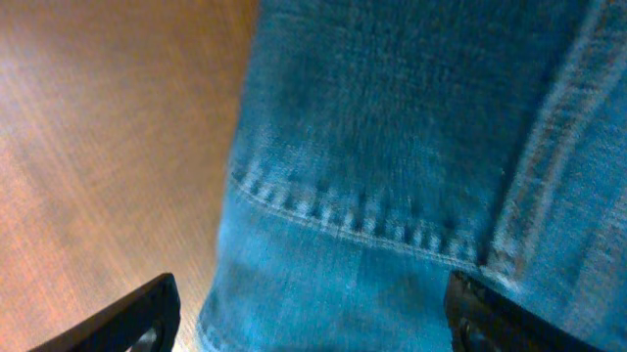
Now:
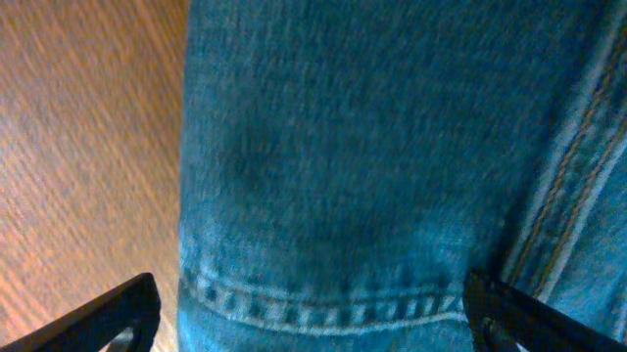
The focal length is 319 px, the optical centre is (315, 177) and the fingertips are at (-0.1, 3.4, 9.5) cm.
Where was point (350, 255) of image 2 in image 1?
[370, 172]
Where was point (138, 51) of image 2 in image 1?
[212, 4]
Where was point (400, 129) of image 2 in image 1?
[422, 74]
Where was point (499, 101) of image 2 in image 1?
[506, 65]
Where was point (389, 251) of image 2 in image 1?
[403, 181]
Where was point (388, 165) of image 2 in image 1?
[409, 103]
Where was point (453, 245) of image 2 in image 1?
[460, 192]
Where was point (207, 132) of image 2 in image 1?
[274, 57]
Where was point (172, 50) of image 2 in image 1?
[240, 5]
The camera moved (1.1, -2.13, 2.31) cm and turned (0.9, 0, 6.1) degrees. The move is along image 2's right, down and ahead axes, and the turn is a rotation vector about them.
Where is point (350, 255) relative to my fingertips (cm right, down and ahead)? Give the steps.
Same point in image 1: (370, 172)
Lens distortion: small
Corrected for the turn = (370, 172) rotated by (-0.9, 0, -6.1) degrees = (369, 171)
Parallax in y = 171 - 255 = -84 px
Pixels from centre = 171 - 177 = -6 px
Depth = (focal length * move down - pixels from centre * move ahead) / parallax = (319 * (-2.13) - (-6) * 2.31) / (-84) = (-679.47 - (-13.86)) / (-84) = -665.61 / (-84) = 7.9 cm
Right of the camera = (x - centre x) * depth / focal length = (350 - 315) * 7.9 / 319 = 0.9 cm
Down from the camera = (y - centre y) * depth / focal length = (255 - 177) * 7.9 / 319 = 1.9 cm
Offset = (right, down, depth) - fingertips = (0.9, 1.9, 7.9) - (-0.1, 3.4, 9.5) = (1.0, -1.5, -1.6) cm
Between the fingers? no
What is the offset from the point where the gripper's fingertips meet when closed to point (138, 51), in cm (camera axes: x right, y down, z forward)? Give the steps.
Same point in image 1: (212, 4)
Lens distortion: small
Corrected for the turn = (212, 4) rotated by (-0.9, 0, -6.1) degrees = (195, 22)
Parallax in x = 195 - 138 = 57 px
Pixels from centre = 195 - 315 = -120 px
Depth = (focal length * move right - pixels from centre * move ahead) / parallax = (319 * 1.1 - (-120) * 2.31) / 57 = (350.9 - (-277.2)) / 57 = 628.1 / 57 = 11.0 cm
Right of the camera = (x - centre x) * depth / focal length = (138 - 315) * 11.0 / 319 = -6.1 cm
Down from the camera = (y - centre y) * depth / focal length = (51 - 177) * 11.0 / 319 = -4.3 cm
Offset = (right, down, depth) - fingertips = (-6.1, -4.3, 11.0) - (-0.1, 3.4, 9.5) = (-6.0, -7.7, 1.5) cm
Between the fingers? no
